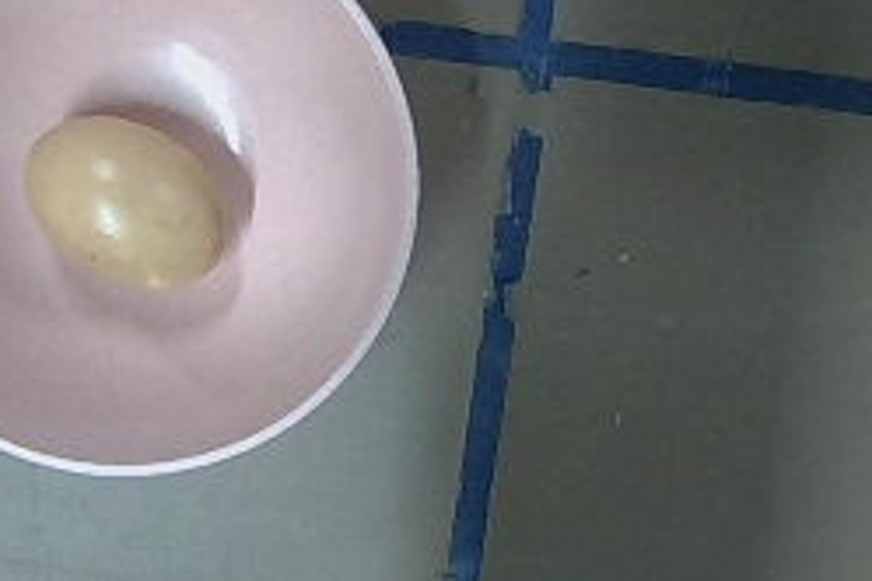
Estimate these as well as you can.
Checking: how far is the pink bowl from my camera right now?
Approx. 45 cm
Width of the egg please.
Approx. 4 cm
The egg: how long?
Approx. 6 cm
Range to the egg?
Approx. 43 cm
